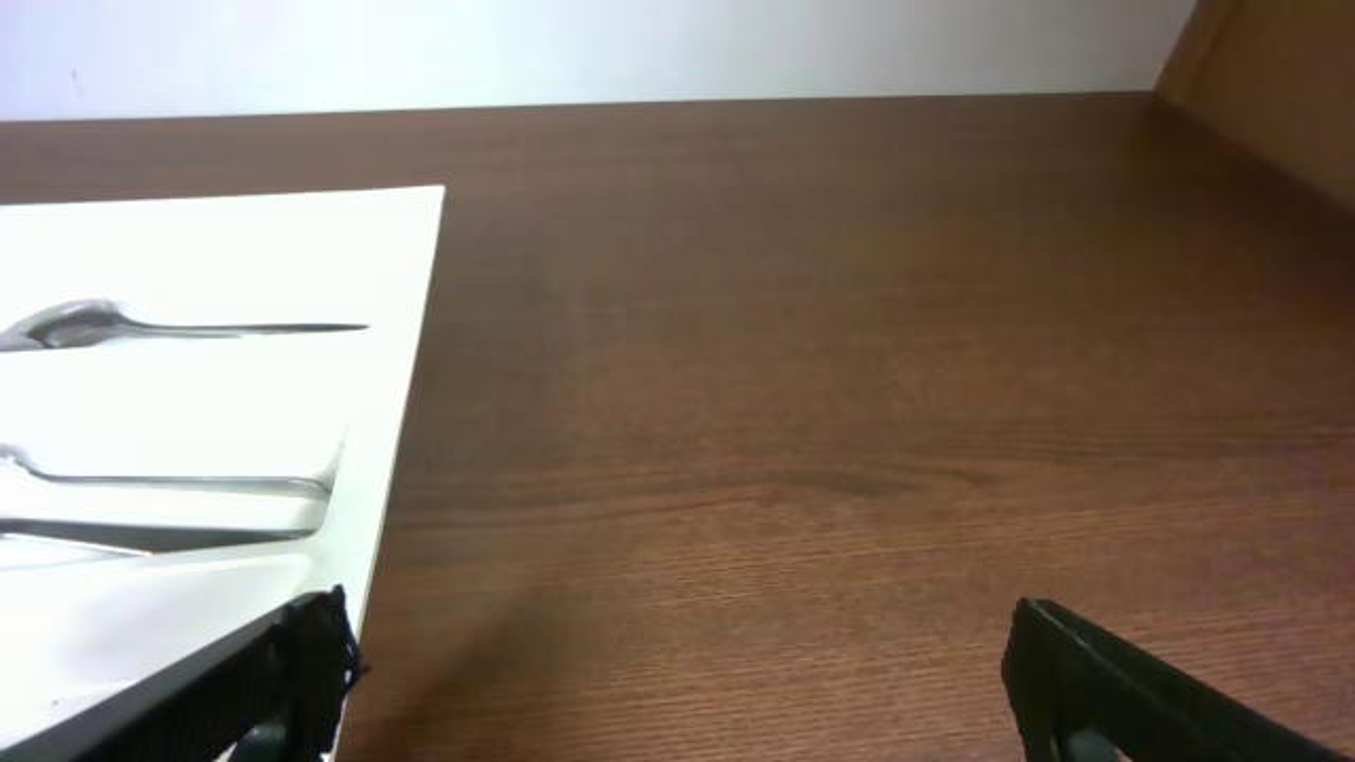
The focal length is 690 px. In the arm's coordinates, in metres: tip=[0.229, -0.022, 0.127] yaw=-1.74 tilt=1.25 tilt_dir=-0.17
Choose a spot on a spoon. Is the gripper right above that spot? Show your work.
Spoon: pixel (77, 324)
Going straight down, the gripper lands: below the image
Offset right in the image ≈ -0.299 m
Offset up in the image ≈ 0.221 m
Image right, in the arm's axes = (cos(yaw), sin(yaw)) = (cos(-1.74), sin(-1.74)) = (-0.168, -0.986)
Image up, in the arm's axes = (-sin(yaw), cos(yaw)) = (0.986, -0.168)
Move = offset right × image right + offset up × image up = -0.299 × (-0.168, -0.986) + 0.221 × (0.986, -0.168) = (0.268, 0.258) m
New position = tip + move = (0.229, -0.022) + (0.268, 0.258) = (0.497, 0.236) m
Distance to move = √(0.268² + 0.258²) = 0.372 m
Lined up (within 0.02 m)? 0.372 ≥ 0.02, so no
